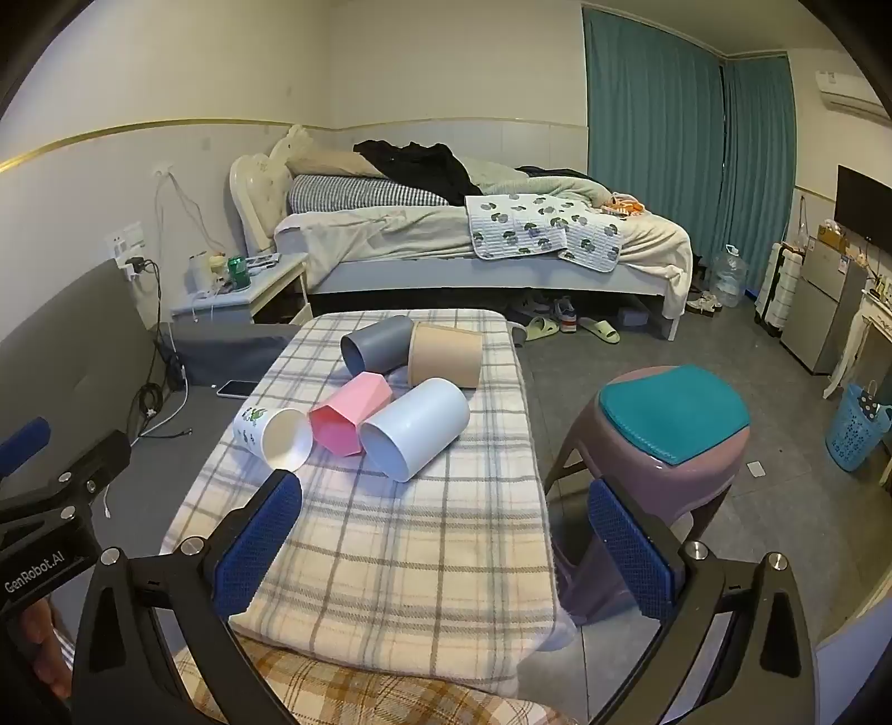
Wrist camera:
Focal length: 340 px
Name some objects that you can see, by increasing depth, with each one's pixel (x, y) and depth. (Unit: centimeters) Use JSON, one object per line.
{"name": "white cup", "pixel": [401, 439], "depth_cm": 30.1}
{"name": "white cup", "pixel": [282, 438], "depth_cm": 34.2}
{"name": "pink cup", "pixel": [334, 423], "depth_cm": 34.4}
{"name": "beige cup", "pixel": [454, 355], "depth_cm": 41.4}
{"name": "teal seat cushion", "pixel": [675, 416], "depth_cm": 44.9}
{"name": "dark gray cup", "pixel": [382, 347], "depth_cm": 45.8}
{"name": "purple plastic stool", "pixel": [590, 584], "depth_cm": 51.5}
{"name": "smartphone", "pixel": [237, 389], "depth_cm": 78.6}
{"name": "green can", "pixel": [239, 275], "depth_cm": 93.4}
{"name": "white nightstand", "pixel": [289, 275], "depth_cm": 120.6}

